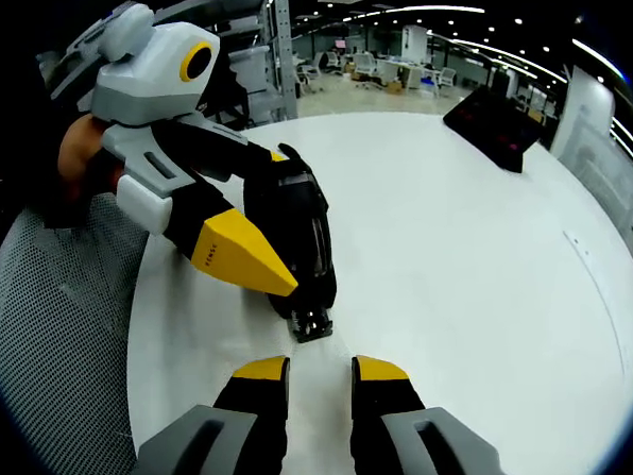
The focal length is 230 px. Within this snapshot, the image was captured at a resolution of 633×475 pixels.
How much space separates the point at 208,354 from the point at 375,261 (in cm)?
15.3

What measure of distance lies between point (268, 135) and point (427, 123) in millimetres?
358

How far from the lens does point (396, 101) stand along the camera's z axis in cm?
271.3

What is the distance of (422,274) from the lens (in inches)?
6.83

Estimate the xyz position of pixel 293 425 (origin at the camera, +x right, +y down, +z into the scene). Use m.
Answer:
(-0.015, 0.116, 0.103)

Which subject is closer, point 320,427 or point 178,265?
point 320,427

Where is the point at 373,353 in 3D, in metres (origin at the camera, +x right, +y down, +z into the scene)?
(0.038, 0.078, 0.135)

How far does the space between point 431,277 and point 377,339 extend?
73 millimetres

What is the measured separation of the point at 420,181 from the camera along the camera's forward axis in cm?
26.4

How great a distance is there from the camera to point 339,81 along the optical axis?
347.2cm

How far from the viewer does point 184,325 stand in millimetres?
151

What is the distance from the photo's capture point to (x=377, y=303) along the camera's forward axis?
16.0cm

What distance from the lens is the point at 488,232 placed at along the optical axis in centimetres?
20.3

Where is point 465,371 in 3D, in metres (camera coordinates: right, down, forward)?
(0.108, 0.096, 0.115)

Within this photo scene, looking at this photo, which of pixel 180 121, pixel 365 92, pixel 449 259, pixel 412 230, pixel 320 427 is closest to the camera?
pixel 320 427

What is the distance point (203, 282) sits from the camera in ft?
0.587

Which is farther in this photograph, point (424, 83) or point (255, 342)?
point (424, 83)

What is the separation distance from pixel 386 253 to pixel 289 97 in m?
0.831

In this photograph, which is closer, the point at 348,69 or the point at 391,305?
the point at 391,305

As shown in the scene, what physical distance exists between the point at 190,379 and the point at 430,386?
6.68 inches

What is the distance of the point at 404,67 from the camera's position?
278.1 centimetres

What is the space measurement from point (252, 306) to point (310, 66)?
4.338 m

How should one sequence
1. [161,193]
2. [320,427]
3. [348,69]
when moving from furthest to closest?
[348,69] > [320,427] > [161,193]
